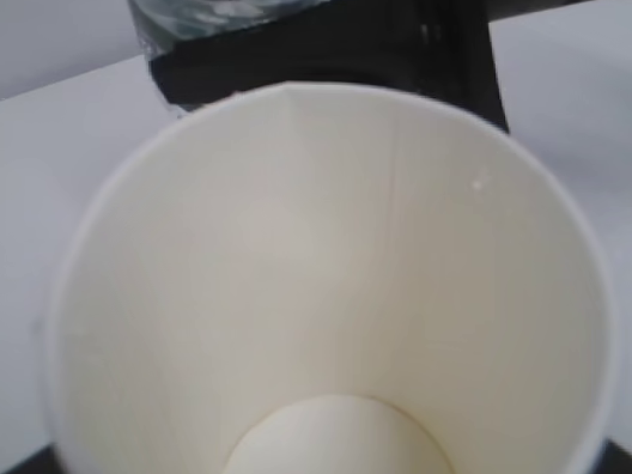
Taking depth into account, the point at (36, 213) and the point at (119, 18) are 0.199 m apart.
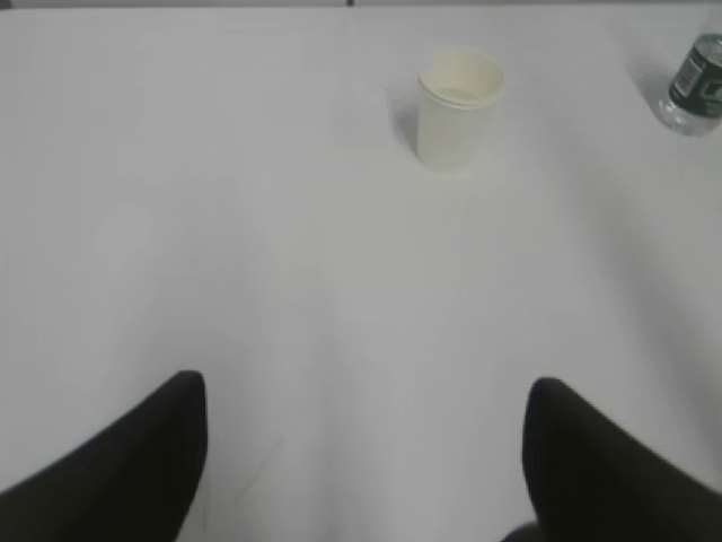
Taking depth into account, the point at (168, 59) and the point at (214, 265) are 0.288 m apart.
